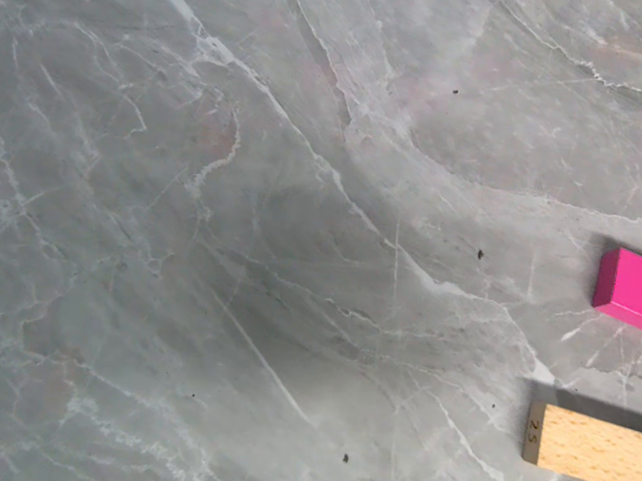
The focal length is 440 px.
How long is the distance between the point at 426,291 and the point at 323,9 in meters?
0.148

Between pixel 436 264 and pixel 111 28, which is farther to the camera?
pixel 111 28

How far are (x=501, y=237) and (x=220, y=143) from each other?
13.8 centimetres

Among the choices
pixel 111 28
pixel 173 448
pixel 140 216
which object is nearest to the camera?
pixel 173 448

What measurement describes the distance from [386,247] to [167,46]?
0.445ft

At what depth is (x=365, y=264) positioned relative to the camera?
0.665 ft

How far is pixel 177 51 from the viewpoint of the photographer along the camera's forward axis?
23.3 centimetres

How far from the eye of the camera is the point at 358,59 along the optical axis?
23.3 cm

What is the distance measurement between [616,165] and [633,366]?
0.103 m

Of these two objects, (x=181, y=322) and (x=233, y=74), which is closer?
(x=181, y=322)

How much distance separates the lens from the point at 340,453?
18.1 cm

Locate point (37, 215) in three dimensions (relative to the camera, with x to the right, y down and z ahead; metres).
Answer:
(-0.109, -0.009, 0.210)

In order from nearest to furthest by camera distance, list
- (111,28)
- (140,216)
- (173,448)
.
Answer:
(173,448), (140,216), (111,28)

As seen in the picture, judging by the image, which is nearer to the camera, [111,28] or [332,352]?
[332,352]

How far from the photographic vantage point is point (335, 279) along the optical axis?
0.659ft

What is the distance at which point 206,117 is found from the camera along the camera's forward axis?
22.3 cm

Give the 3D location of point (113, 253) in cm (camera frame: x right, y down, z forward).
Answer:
(-8.0, 0.6, 20.5)

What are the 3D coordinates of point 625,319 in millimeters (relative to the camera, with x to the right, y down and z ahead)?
(151, 37, 191)

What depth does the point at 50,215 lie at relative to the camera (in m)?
0.210

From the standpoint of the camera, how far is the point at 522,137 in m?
0.221

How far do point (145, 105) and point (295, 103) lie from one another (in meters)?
0.065

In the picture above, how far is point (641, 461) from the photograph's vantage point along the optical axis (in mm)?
163

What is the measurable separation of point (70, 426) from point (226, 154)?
11.6 cm
